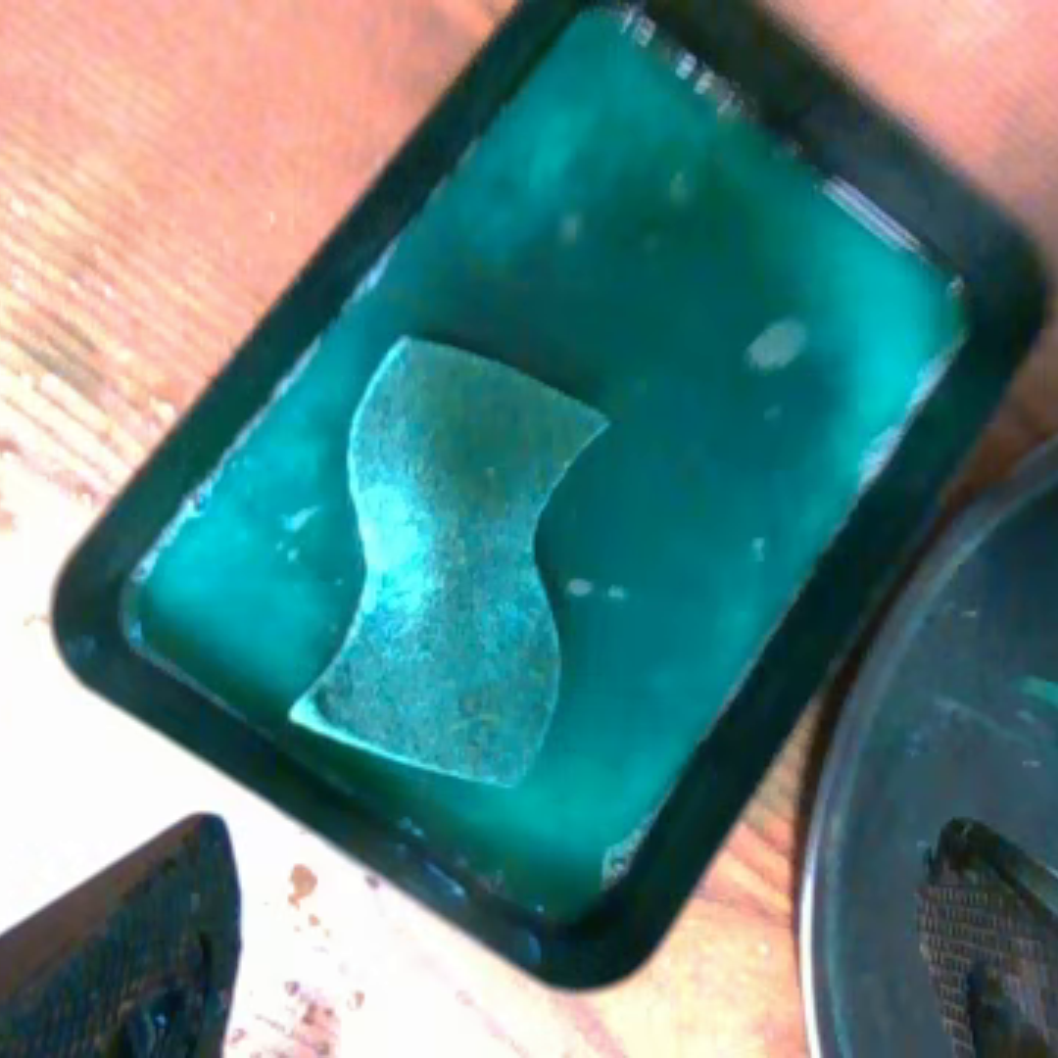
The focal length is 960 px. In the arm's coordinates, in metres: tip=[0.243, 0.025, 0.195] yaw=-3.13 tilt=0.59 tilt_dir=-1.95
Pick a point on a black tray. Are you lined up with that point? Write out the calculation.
Black tray: at (580, 953)
Where the gripper would land: (415, 692)
Error right in the image: about 0.051 m
Error up in the image: about -0.079 m
Image right, in the arm's axes = (cos(yaw), sin(yaw)) = (cos(-3.13), sin(-3.13)) = (-1.000, -0.012)
Image up, in the arm's axes = (-sin(yaw), cos(yaw)) = (0.012, -1.000)
Move = error right * image right + error up * image up = 0.051 * (-1.000, -0.012) + (-0.079) * (0.012, -1.000) = (-0.052, 0.078) m
New position = tip + move = (0.243, 0.025) + (-0.052, 0.078) = (0.191, 0.103) m
Length of the move = sqrt((-0.052)^2 + 0.078^2) = 0.094 m
Lined up (within 0.02 m)? 0.094 >= 0.02, so no
